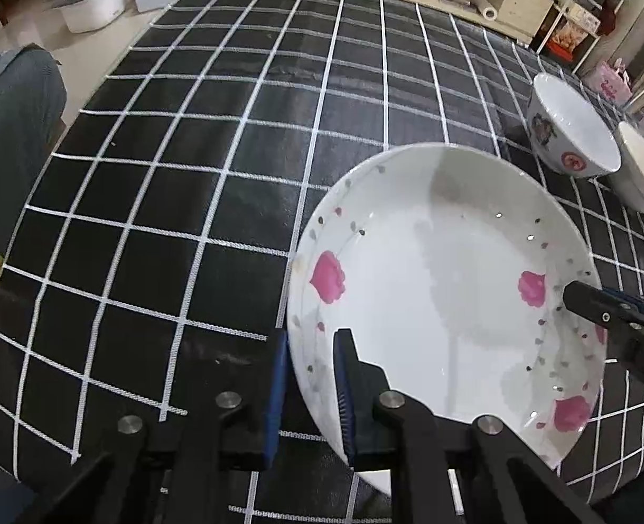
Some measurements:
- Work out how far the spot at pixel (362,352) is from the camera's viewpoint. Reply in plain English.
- The depth is 5.8 inches.
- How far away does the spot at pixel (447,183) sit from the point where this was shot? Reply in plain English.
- That's 6.9 inches.
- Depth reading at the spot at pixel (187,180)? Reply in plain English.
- Approximately 7.3 inches.
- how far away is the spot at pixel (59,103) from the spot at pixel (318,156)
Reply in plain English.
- approx 20.1 inches
